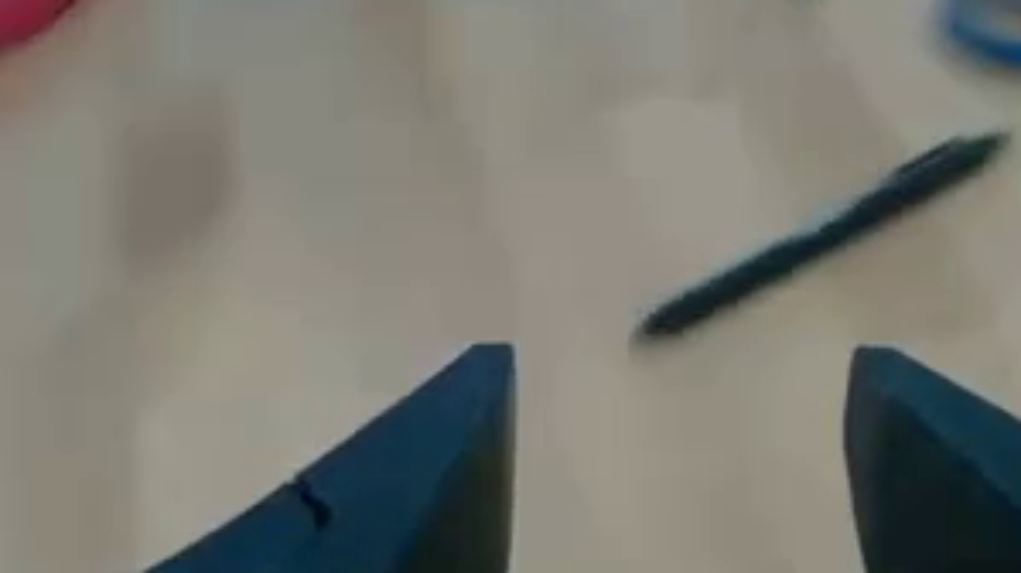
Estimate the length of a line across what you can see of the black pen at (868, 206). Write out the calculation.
Actual size: about 14.5 cm
Edges: (638, 332), (1004, 133)
Size in pixels = sqrt((1004 - 638)^2 + (332 - 133)^2) = 417 px
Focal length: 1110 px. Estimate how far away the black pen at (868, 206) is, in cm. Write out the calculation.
Depth = focal length * actual size / size in pixels = 1110 * 14.5 / 417 = 38.6 cm
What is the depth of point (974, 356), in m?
0.348
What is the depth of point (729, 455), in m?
0.343
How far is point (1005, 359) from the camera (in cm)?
34.6
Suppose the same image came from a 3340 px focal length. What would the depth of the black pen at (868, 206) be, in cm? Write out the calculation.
Depth = focal length * actual size / size in pixels = 3340 * 14.5 / 417 = 116.1 cm
